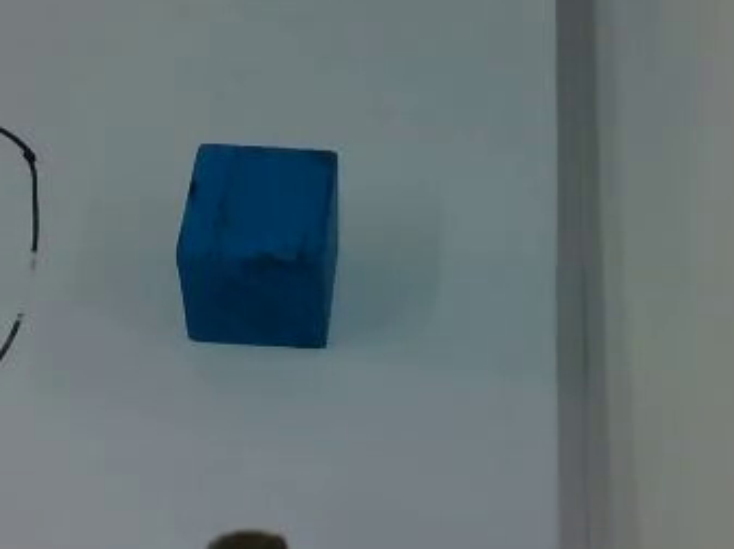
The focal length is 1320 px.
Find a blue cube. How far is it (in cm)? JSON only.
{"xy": [258, 236], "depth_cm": 42.2}
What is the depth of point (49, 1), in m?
0.579
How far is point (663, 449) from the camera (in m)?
0.431
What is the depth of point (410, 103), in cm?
53.0
